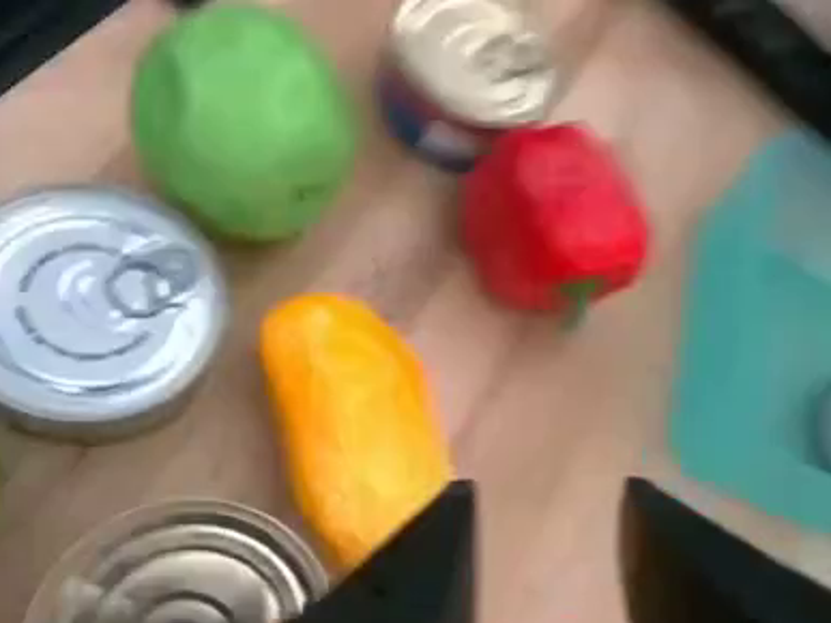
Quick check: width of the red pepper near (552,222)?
~2.9 in
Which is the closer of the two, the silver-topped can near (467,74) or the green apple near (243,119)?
The green apple
